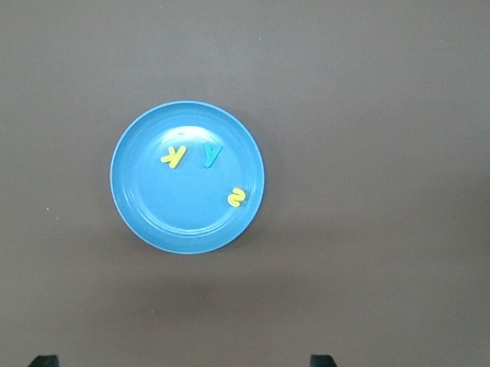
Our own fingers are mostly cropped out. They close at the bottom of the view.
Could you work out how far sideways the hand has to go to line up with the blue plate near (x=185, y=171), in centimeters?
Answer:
left by 2.6 cm
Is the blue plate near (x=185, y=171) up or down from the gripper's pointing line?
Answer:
up
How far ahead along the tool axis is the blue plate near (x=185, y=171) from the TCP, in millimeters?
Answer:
404 mm
